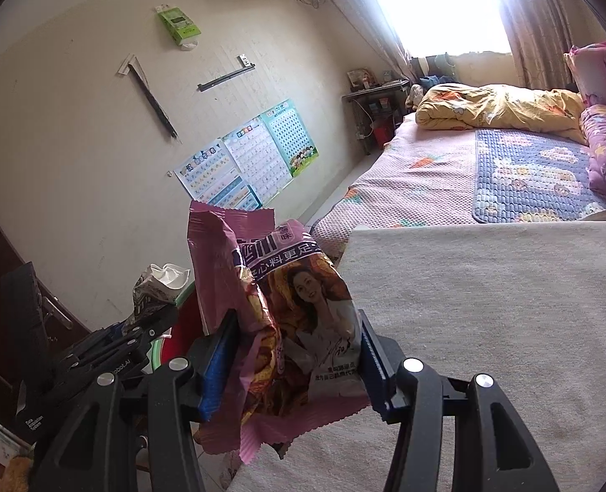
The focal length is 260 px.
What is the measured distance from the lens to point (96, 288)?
99.7 cm

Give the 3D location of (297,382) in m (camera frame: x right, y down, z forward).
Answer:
(-0.002, 0.056, 0.095)

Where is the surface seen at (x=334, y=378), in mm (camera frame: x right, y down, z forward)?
(13, 53, 92)

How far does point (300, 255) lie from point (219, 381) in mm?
57

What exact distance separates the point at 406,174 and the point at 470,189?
0.346m

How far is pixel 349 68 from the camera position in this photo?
2.365 meters

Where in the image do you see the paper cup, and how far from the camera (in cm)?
(161, 283), 15.7 cm

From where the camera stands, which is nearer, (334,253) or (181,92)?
(334,253)

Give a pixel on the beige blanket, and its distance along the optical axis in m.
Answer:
(481, 326), 0.210 m

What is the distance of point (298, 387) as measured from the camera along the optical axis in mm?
95

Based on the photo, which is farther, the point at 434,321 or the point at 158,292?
the point at 434,321

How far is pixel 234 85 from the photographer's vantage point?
1453 millimetres

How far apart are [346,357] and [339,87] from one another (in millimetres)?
2795

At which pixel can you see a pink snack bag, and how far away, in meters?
[290, 318], 0.098 meters

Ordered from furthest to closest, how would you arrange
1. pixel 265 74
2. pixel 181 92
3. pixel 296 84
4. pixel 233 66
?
pixel 296 84, pixel 265 74, pixel 233 66, pixel 181 92

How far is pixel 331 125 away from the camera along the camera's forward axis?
7.347 ft

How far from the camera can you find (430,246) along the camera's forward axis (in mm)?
325

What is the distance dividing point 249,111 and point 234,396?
1.830m

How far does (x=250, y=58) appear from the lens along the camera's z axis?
1502 mm

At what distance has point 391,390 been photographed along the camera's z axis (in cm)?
6.5
